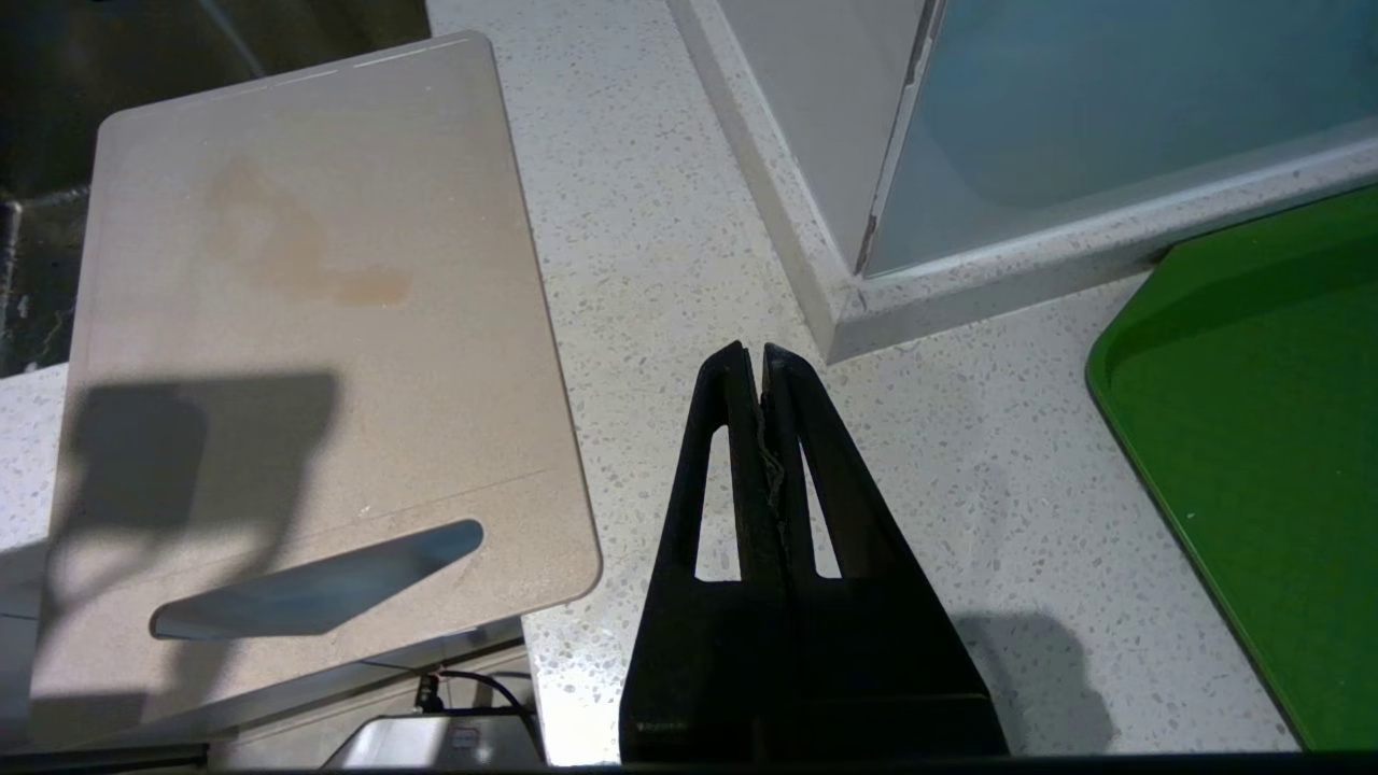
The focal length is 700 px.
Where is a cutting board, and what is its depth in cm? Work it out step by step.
Location: (312, 324)
Edge pixels: (61, 434), (550, 328)
Apparent size = sqrt((550 - 61)^2 + (434 - 328)^2) = 500 px
Real size ≈ 27.3 cm
Depth = focal length * real size / apparent size = 700 * 27.3 / 500 = 38.2 cm
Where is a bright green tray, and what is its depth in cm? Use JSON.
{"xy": [1259, 430], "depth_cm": 34.4}
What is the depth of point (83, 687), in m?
0.32
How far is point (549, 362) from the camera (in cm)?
38.3
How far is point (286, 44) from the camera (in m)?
0.69
